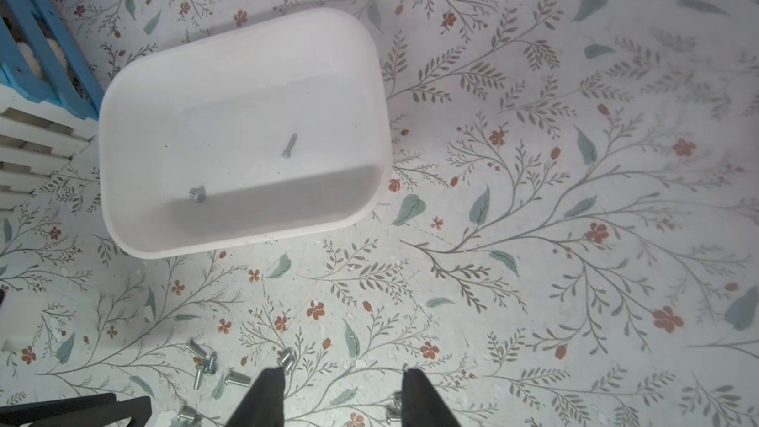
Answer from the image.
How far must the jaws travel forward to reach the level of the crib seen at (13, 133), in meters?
Around 0.222 meters.
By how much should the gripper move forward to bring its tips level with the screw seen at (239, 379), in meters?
Around 0.130 meters.
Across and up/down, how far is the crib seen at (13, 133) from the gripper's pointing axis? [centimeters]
30.8 centimeters to the left / 2.2 centimeters up.
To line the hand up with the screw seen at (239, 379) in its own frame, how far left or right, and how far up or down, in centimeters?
9.7 centimeters to the left / 17.2 centimeters down.
